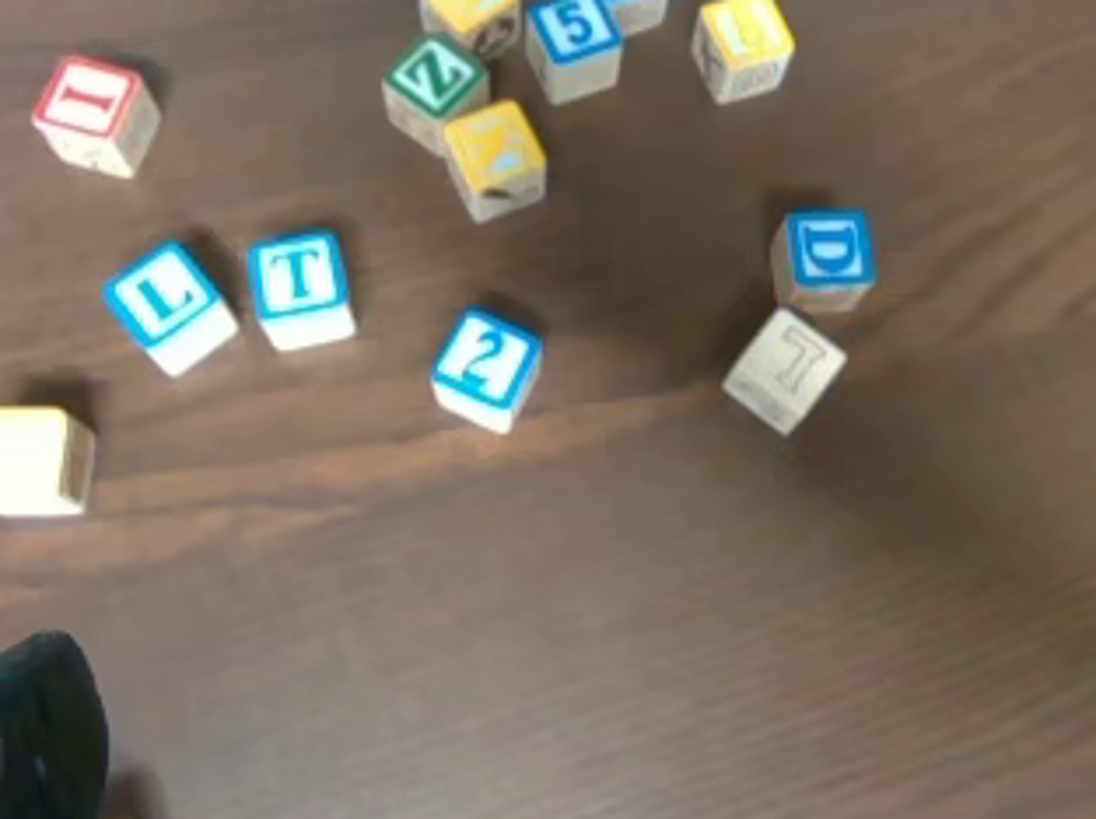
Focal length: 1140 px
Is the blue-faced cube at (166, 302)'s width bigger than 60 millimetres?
no
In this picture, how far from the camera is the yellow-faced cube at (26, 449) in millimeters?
about 366 millimetres
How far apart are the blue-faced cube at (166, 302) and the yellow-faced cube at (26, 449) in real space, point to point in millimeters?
about 64 millimetres
